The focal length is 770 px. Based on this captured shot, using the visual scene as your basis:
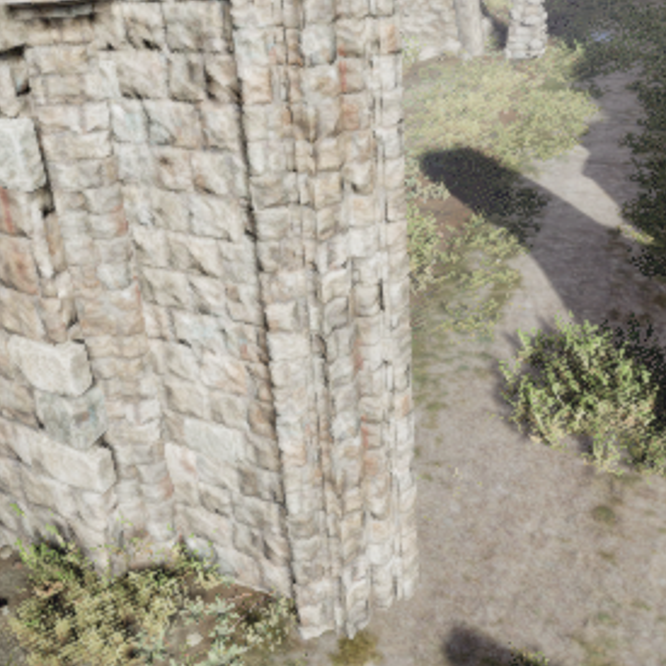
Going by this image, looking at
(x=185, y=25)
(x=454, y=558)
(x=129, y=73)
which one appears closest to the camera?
(x=185, y=25)

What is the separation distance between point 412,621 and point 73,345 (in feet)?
10.2

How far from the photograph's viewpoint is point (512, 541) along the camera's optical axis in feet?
21.4

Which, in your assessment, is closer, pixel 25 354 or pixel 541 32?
pixel 25 354

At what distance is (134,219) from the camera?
5141 mm

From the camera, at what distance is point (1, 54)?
4.39 meters

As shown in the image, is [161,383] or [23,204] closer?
[23,204]

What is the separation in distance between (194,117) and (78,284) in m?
1.57

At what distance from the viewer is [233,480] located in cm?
606

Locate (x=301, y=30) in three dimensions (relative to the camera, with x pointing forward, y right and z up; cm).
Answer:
(372, -16, 154)

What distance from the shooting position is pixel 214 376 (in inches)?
220

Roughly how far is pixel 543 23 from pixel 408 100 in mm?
3661

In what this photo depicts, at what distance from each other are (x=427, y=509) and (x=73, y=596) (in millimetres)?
2873

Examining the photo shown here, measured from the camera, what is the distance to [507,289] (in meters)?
8.89

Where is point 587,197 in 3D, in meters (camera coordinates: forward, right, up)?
(10.22, 3.39, 1.85)

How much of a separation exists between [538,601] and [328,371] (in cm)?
257

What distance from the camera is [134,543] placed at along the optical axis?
21.5ft

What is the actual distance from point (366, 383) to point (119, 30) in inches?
106

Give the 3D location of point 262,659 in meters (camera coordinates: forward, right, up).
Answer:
(6.13, -0.50, -2.23)

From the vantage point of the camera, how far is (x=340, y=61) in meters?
4.01

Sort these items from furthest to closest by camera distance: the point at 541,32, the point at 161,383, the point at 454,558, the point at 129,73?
the point at 541,32
the point at 454,558
the point at 161,383
the point at 129,73

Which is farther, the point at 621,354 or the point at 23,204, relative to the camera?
the point at 621,354

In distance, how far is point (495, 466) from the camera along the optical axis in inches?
279
